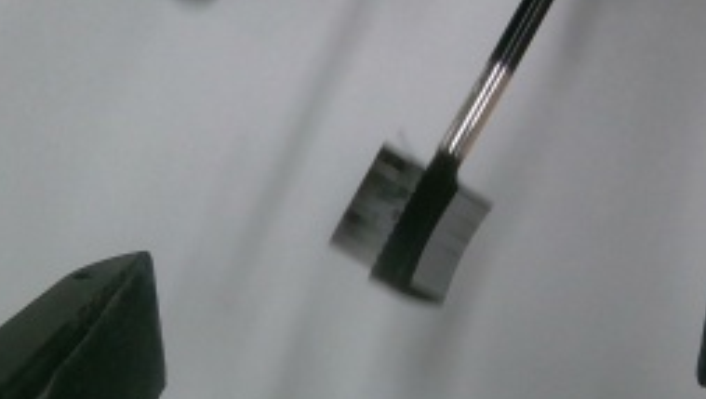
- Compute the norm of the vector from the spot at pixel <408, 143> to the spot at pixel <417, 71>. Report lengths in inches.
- The distance from the spot at pixel <408, 143> to the spot at pixel <417, 71> is 1.1 inches.
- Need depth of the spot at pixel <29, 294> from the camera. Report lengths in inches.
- The spot at pixel <29, 294> appears at a camera distance of 7.0 inches.
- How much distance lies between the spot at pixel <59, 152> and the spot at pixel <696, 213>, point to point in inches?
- Going straight from the spot at pixel <59, 152> to the spot at pixel <696, 213> covers 8.1 inches.
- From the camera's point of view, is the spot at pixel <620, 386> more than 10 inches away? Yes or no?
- No
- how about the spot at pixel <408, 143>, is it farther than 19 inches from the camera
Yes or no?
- No
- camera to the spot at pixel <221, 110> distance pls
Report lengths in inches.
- The spot at pixel <221, 110> has a depth from the camera of 7.9 inches.
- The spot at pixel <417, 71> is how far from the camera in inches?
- The spot at pixel <417, 71> appears at a camera distance of 8.2 inches.
